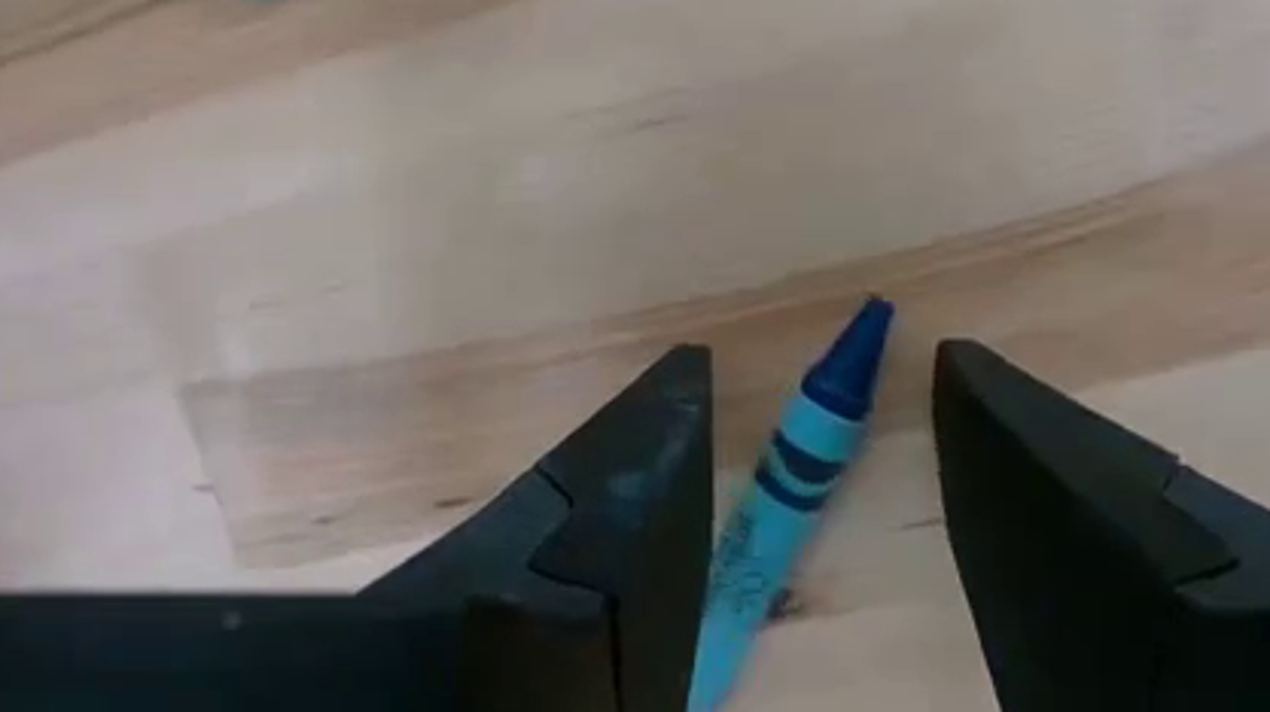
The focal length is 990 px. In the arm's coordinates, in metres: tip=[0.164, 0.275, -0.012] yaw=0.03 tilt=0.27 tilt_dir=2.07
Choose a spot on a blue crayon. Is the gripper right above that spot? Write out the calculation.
Blue crayon: pixel (799, 467)
Where the gripper would land: (834, 395)
Offset right in the image ≈ -0.004 m
Offset up in the image ≈ -0.006 m
Image right, in the arm's axes = (cos(yaw), sin(yaw)) = (cos(0.03), sin(0.03)) = (1.000, 0.030)
Image up, in the arm's axes = (-sin(yaw), cos(yaw)) = (-0.030, 1.000)
Move = offset right × image right + offset up × image up = -0.004 × (1.000, 0.030) + (-0.006) × (-0.030, 1.000) = (-0.004, -0.006) m
New position = tip + move = (0.164, 0.275) + (-0.004, -0.006) = (0.160, 0.269) m
Length of the move = √((-0.004)² + (-0.006)²) = 0.007 m
Lined up (within 0.02 m)? 0.007 < 0.02, so yes
